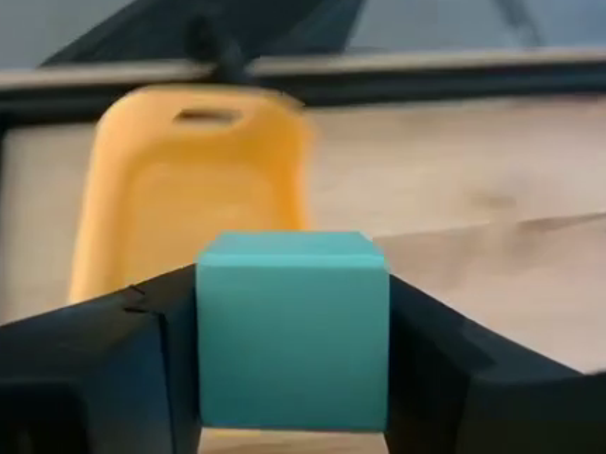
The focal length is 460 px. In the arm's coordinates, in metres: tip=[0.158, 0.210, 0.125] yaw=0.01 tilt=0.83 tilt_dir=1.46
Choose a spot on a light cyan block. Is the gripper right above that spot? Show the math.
Light cyan block: at (290, 298)
Going straight down, the gripper lands at: (284, 285)
Error right in the picture ≈ -0.006 m
Error up in the picture ≈ -0.012 m
Picture right, in the arm's axes = (cos(yaw), sin(yaw)) = (cos(0.01), sin(0.01)) = (1.000, 0.010)
Picture up, in the arm's axes = (-sin(yaw), cos(yaw)) = (-0.010, 1.000)
Move = error right * picture right + error up * picture up = -0.006 * (1.000, 0.010) + (-0.012) * (-0.010, 1.000) = (-0.006, -0.012) m
New position = tip + move = (0.158, 0.210) + (-0.006, -0.012) = (0.152, 0.198) m
Length of the move = sqrt((-0.006)^2 + (-0.012)^2) = 0.013 m
Lined up (within 0.02 m)? 0.013 < 0.02, so yes
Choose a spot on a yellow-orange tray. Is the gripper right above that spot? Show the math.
Yellow-orange tray: at (189, 179)
Going straight down, the gripper lands at: (284, 285)
Error right in the picture ≈ -0.026 m
Error up in the picture ≈ 0.104 m
Picture right, in the arm's axes = (cos(yaw), sin(yaw)) = (cos(0.01), sin(0.01)) = (1.000, 0.010)
Picture up, in the arm's axes = (-sin(yaw), cos(yaw)) = (-0.010, 1.000)
Move = error right * picture right + error up * picture up = -0.026 * (1.000, 0.010) + 0.104 * (-0.010, 1.000) = (-0.027, 0.104) m
New position = tip + move = (0.158, 0.210) + (-0.027, 0.104) = (0.131, 0.314) m
Length of the move = sqrt((-0.027)^2 + 0.104^2) = 0.107 m
Lined up (within 0.02 m)? 0.107 >= 0.02, so no
